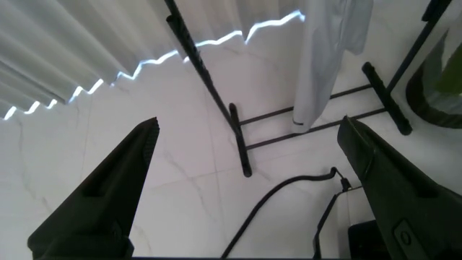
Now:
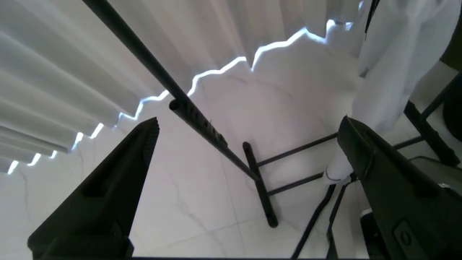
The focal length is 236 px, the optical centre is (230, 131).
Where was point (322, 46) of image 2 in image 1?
hidden
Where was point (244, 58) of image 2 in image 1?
[240, 32]
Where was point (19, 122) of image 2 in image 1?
[24, 65]
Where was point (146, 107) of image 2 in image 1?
[144, 70]
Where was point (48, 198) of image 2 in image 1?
[42, 143]
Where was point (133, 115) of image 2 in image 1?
[131, 75]
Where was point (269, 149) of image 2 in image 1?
[252, 111]
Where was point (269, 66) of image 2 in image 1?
[262, 41]
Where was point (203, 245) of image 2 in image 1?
[182, 189]
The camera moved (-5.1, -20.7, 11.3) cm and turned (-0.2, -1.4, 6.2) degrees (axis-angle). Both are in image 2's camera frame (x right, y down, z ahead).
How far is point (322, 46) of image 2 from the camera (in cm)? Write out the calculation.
In image 1: hidden, so can't triangulate
Depth ≈ 124.5 cm
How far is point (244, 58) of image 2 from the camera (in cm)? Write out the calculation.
In image 1: (240, 32)
Lens distortion: small
With the camera's turn undone = (240, 32) rotated by (0.2, 1.4, -6.2) degrees = (235, 30)
Shift in y = 30 − 58 = -28 px
Pixels from centre = 30 − 131 = -101 px
Depth = (focal length × move down − pixels from centre × move ahead) ÷ shift = (236 × (-20.7) − (-101) × 11.3) ÷ (-28) = (-4885.2 − (-1141.3)) ÷ (-28) = -3743.9 ÷ (-28) = 133.7 cm
